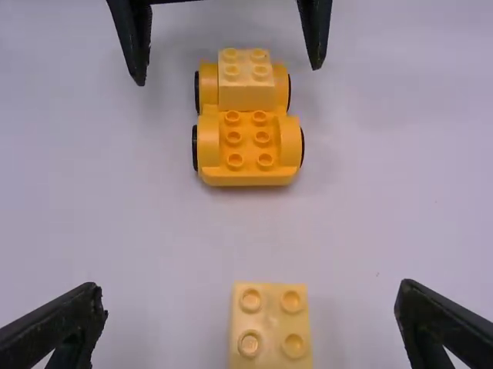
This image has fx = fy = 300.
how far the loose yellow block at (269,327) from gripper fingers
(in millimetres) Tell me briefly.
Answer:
32 millimetres in a straight line.
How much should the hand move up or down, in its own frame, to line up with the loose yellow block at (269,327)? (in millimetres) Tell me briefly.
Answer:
The gripper should go 28 millimetres down.
